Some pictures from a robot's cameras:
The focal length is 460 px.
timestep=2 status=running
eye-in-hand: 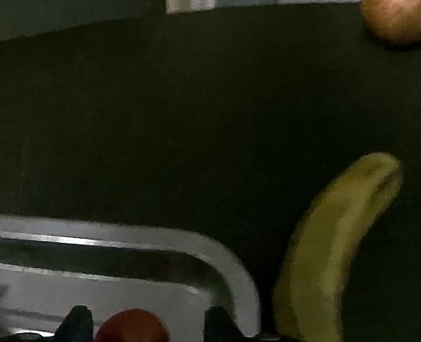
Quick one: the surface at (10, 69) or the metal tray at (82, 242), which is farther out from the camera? the surface at (10, 69)
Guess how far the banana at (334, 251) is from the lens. 19.0 centimeters
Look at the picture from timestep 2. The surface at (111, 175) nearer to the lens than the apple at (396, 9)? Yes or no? yes
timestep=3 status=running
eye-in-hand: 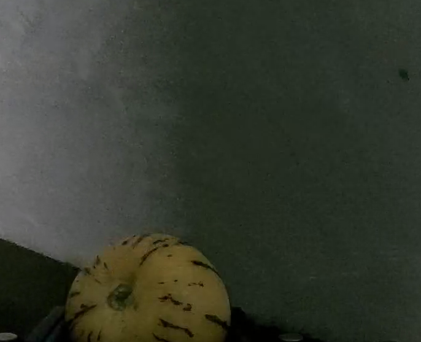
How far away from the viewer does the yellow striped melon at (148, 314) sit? 11.2 centimeters
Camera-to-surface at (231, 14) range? 18.8 centimeters
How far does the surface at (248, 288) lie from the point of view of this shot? 27.5 centimeters
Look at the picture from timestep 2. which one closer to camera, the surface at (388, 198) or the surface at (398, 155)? the surface at (388, 198)
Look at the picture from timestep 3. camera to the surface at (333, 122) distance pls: 19.8 centimeters
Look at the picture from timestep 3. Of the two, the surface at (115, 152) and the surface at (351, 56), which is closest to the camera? the surface at (351, 56)
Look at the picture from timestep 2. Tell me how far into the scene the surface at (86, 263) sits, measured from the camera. 20.9 centimeters
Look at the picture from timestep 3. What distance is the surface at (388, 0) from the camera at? 16.1 centimeters
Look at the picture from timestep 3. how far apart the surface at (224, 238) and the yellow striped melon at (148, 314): 14.9 centimeters
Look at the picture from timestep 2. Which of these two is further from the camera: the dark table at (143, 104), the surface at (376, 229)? the dark table at (143, 104)
